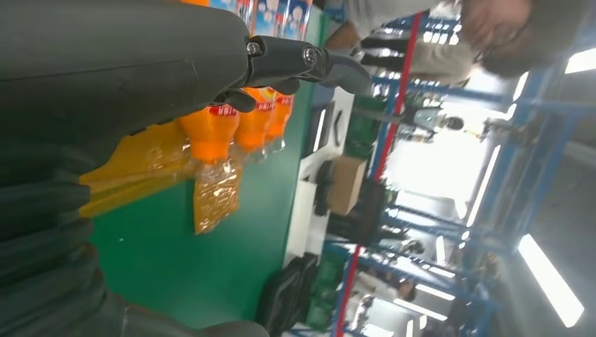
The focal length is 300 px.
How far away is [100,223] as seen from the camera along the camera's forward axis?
12.54 inches

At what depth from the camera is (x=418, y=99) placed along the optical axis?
284.7 cm
